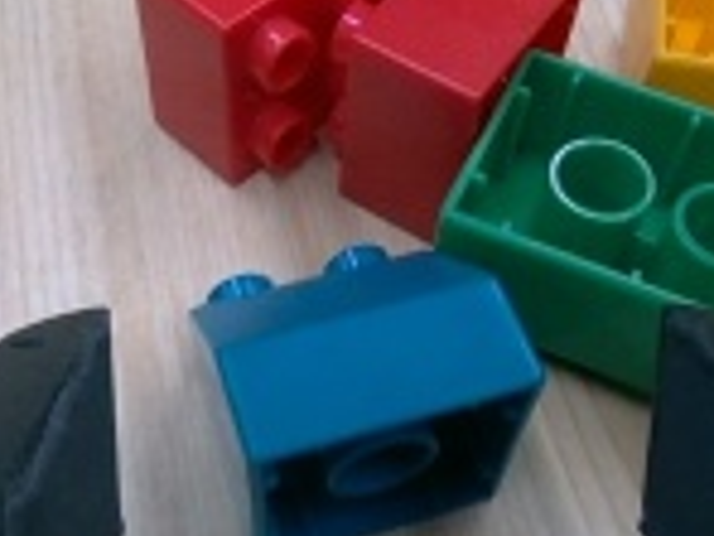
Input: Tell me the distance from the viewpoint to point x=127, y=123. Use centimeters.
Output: 17 centimeters
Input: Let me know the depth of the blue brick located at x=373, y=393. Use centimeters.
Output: 11 centimeters
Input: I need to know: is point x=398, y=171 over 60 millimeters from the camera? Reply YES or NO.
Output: YES
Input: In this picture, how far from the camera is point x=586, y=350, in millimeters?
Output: 137 millimeters
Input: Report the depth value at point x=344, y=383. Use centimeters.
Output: 11 centimeters
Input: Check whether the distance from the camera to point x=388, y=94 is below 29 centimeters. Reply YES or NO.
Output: YES
